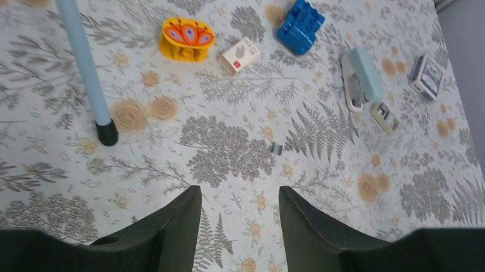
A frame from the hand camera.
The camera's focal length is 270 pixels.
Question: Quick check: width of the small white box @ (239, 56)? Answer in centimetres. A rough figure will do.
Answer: 3 centimetres

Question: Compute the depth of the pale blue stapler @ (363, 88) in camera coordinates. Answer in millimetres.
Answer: 431 millimetres

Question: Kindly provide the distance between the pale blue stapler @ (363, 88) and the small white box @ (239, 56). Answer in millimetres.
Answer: 209 millimetres

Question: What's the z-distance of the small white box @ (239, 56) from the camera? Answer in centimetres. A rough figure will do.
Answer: 37 centimetres

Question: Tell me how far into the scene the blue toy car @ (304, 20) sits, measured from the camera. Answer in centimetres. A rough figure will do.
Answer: 41 centimetres

